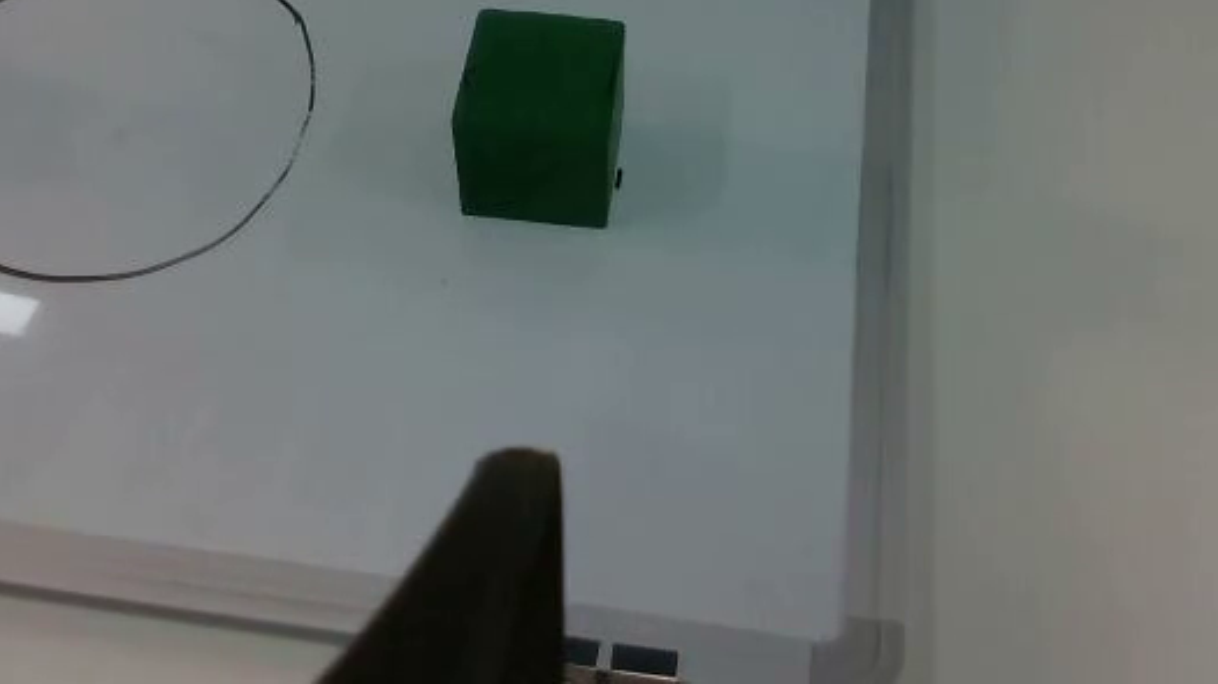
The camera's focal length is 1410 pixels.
Please tell me the depth of the circle as seen from the camera. Tell me briefly.

50 centimetres.

the green cube how wide
Tell me briefly.

5 centimetres

How far is the green cube at column 539, row 119 to the circle at column 107, row 119? Tell me briefly.

About 17 centimetres apart.

Work out how far the green cube is from the camera's viewpoint. Answer in a sentence.

Its depth is about 43 centimetres.

